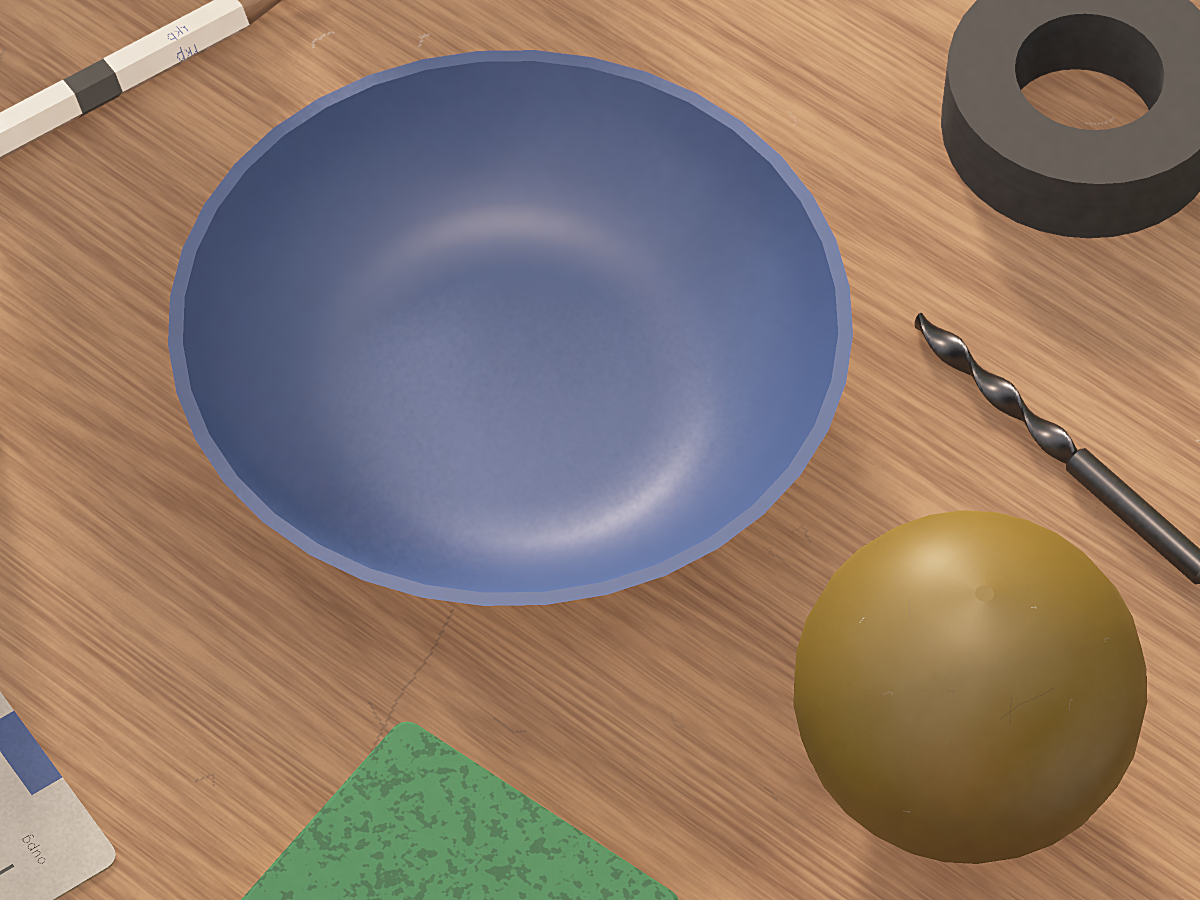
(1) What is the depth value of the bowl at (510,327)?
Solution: ~0.866 meters
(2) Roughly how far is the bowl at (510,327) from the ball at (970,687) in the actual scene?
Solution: ~0.159 meters
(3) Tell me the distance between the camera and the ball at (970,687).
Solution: ~0.751 meters
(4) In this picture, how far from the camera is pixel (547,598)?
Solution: ~0.801 meters
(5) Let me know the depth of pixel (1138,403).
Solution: ~0.862 meters
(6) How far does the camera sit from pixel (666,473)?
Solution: ~0.845 meters
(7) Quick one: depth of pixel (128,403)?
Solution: ~0.860 meters
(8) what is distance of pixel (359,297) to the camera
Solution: ~0.870 meters
